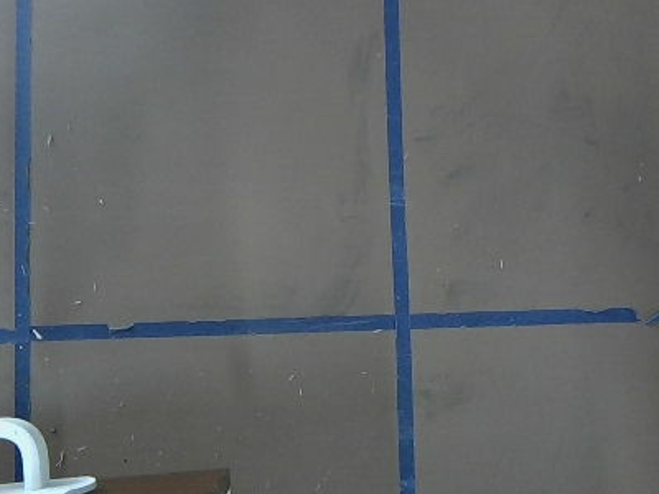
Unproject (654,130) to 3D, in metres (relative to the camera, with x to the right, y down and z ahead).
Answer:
(0.216, -0.077, 0.509)

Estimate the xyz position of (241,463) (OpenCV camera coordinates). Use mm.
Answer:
(-56, 139, 487)

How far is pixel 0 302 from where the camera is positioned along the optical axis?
1.613 ft

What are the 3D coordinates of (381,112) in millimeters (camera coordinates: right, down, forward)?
(34, -88, 506)

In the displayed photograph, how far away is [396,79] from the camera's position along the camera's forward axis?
0.51 meters

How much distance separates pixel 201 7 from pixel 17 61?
126 millimetres

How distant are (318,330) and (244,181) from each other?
10.8 centimetres

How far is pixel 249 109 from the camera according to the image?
0.50m

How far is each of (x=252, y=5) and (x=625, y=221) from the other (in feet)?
0.93

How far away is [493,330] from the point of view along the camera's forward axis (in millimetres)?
497

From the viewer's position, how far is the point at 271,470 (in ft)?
1.60

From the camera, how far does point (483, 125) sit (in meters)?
0.51

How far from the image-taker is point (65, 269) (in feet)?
1.62

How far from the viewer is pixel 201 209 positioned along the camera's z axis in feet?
1.64

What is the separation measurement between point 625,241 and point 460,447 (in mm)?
173

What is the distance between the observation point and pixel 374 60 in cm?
50.9

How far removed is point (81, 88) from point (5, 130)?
0.06 m

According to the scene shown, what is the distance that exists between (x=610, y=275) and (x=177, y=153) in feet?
0.97
